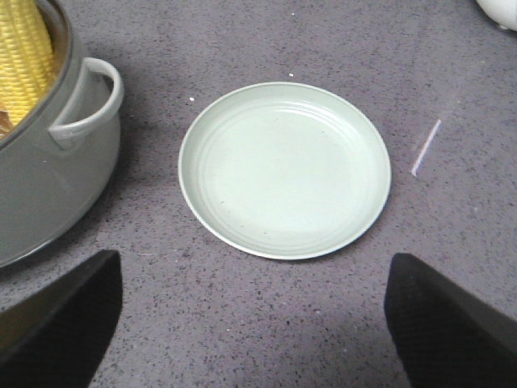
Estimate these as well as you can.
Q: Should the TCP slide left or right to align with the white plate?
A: right
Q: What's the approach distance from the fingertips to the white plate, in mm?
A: 274
